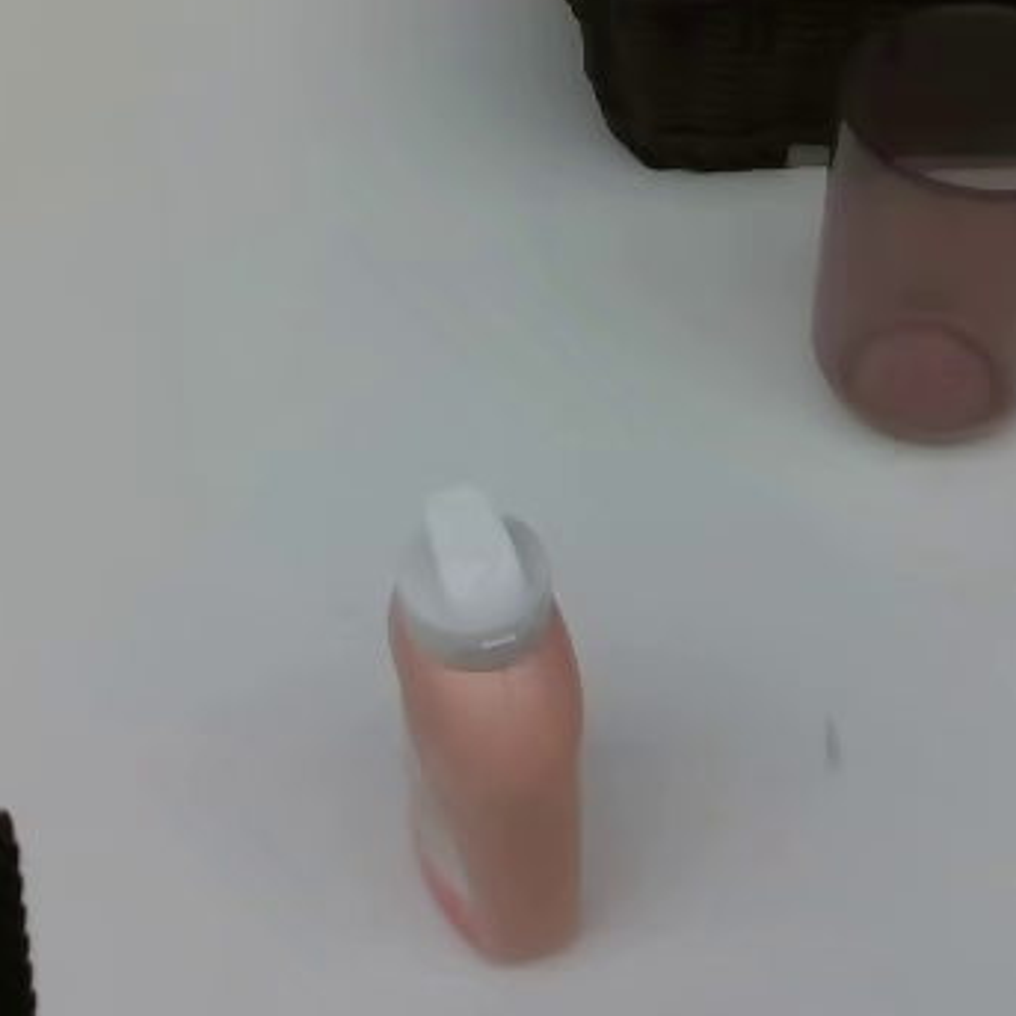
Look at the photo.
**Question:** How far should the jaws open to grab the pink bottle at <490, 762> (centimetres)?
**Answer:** 3 cm

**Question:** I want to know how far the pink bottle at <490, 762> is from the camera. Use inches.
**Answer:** 13 in

